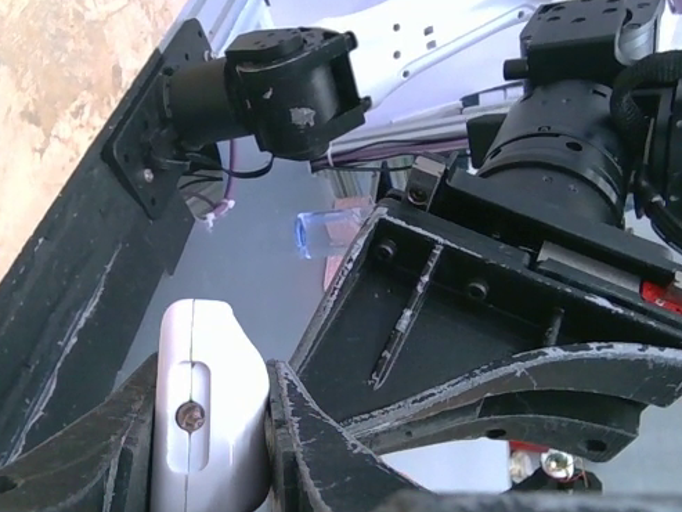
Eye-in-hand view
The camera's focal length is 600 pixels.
Along the camera's viewing axis, the spot at pixel column 82, row 252 is 13.9 in out.
Relative to the camera, the spot at pixel column 346, row 414 sits at a depth of 6.4 in.
Measured from the camera, the spot at pixel column 107, row 21 is 15.7 in away.
